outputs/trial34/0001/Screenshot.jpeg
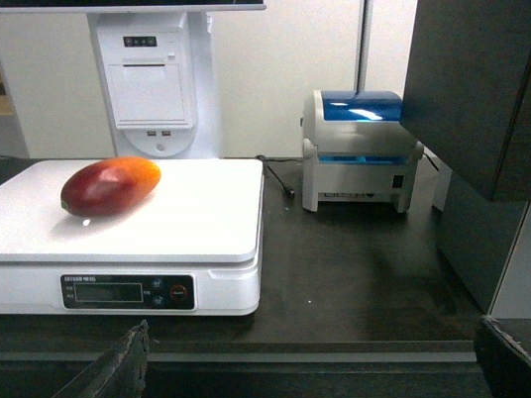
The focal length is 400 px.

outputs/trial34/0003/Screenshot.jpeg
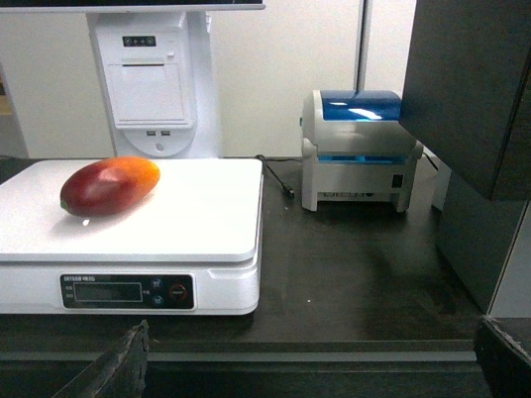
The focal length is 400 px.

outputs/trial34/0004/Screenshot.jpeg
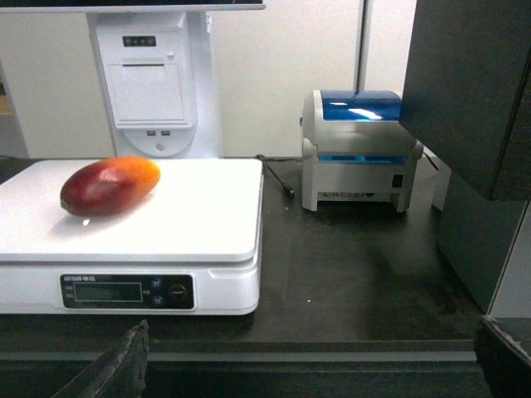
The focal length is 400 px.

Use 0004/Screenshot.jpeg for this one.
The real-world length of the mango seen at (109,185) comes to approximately 11 centimetres.
